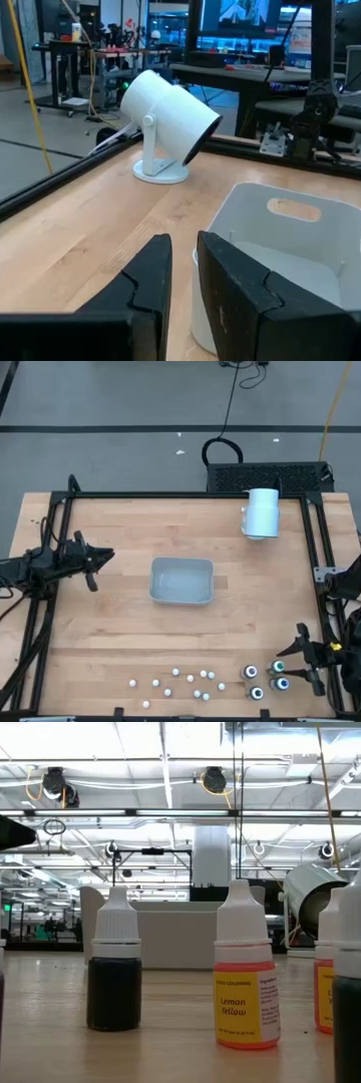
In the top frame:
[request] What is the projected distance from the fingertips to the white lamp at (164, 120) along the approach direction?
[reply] 435 mm ahead.
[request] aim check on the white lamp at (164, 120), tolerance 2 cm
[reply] no
